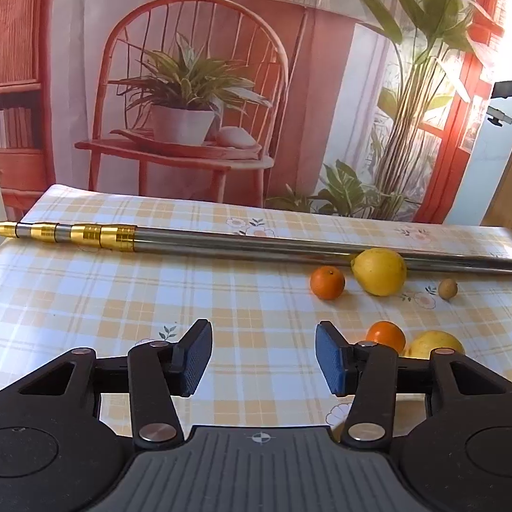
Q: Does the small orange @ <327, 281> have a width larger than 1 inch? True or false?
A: True
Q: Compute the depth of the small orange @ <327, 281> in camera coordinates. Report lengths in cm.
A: ~36.9 centimeters
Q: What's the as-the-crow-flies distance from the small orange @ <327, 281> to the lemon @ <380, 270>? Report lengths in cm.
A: ~6.2 centimeters
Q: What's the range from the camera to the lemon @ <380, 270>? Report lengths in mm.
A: ~374 millimeters
